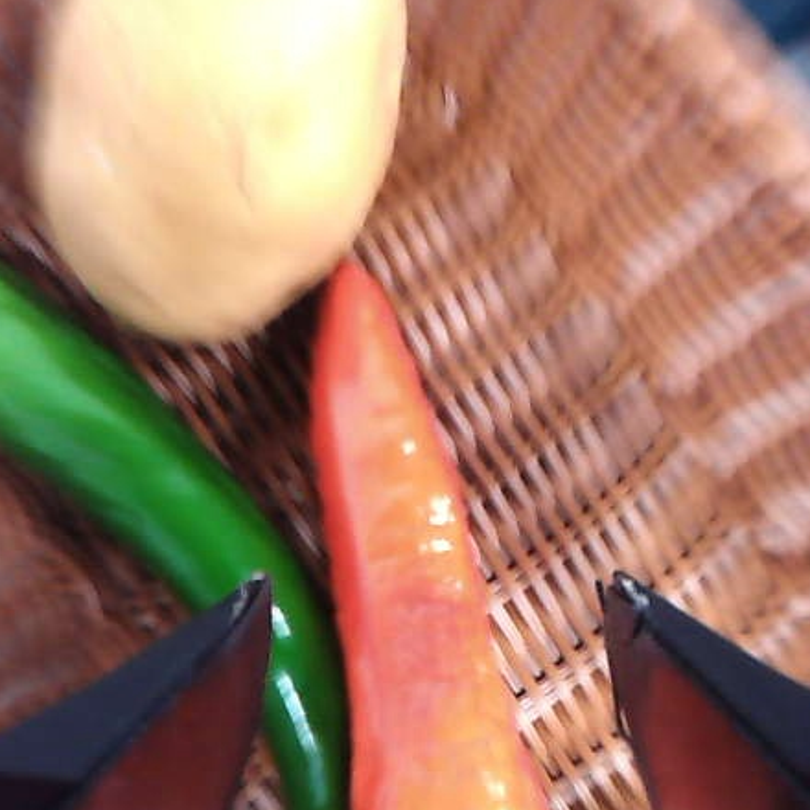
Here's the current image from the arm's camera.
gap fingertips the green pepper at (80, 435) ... 0.081 m.
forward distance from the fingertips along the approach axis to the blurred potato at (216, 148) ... 0.041 m.
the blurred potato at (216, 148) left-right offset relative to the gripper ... 0.039 m to the left.
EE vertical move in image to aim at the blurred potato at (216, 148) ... Up.
